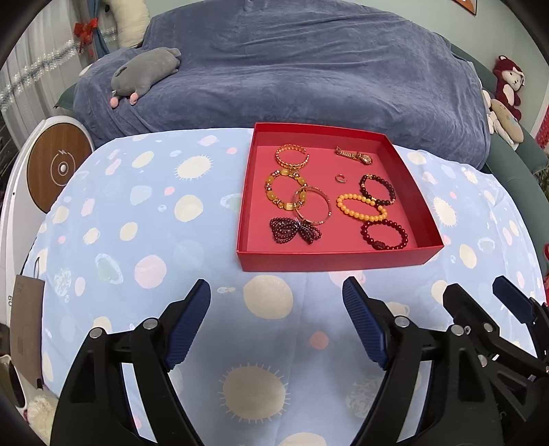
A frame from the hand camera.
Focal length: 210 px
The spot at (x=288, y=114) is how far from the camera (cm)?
72.0cm
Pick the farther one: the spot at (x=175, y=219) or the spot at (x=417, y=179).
the spot at (x=417, y=179)
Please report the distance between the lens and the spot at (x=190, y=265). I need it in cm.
23.1cm
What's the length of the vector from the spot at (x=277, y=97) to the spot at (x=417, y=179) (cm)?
58.8cm
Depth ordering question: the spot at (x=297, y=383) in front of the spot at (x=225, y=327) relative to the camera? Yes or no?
yes
